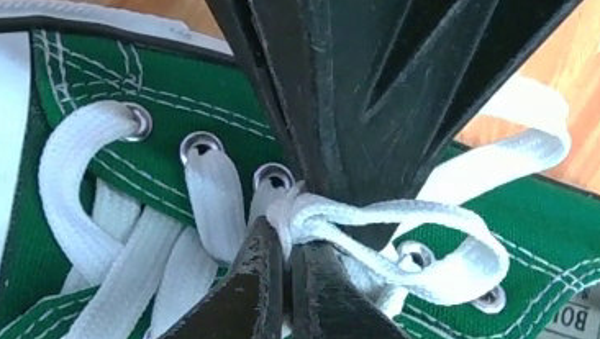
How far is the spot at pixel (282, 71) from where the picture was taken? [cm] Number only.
11.2
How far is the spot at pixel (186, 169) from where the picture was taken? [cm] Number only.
15.0
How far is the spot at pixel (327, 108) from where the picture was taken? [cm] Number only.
11.0
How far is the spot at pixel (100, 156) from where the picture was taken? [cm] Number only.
14.1
